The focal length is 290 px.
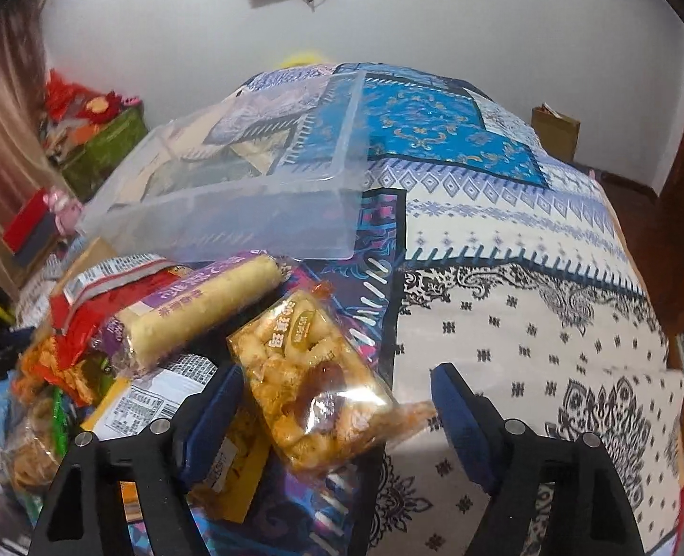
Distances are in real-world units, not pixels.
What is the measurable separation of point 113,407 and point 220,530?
0.07 m

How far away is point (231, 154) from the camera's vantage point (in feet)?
1.05

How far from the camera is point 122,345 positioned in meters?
0.10

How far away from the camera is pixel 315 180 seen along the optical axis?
0.436 feet

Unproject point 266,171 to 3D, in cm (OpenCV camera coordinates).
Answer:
(-7.4, -10.6, 27.1)

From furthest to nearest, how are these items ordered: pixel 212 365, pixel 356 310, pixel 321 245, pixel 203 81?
1. pixel 203 81
2. pixel 321 245
3. pixel 356 310
4. pixel 212 365

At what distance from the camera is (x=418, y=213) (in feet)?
0.66

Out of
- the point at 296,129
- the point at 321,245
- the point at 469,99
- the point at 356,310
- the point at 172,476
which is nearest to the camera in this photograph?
the point at 172,476

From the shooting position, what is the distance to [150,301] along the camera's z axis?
12.3 cm

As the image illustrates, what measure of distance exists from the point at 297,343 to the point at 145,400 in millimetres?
72

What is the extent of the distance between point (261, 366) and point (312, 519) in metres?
0.07

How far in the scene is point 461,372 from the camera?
11.8cm

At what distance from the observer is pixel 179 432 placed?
0.06m

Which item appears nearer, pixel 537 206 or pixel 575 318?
pixel 575 318

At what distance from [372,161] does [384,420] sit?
21.7cm

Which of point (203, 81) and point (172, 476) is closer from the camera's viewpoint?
point (172, 476)

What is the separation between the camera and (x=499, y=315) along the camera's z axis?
0.13 metres

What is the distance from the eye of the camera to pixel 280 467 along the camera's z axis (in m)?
0.11

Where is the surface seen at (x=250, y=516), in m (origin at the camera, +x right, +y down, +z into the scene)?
(-0.038, 0.101, 0.089)

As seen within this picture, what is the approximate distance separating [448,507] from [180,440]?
9.8 centimetres

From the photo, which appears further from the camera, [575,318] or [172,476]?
[575,318]

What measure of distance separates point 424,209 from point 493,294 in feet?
0.28

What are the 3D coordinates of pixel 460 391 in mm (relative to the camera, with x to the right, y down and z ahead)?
(38, 36, 83)
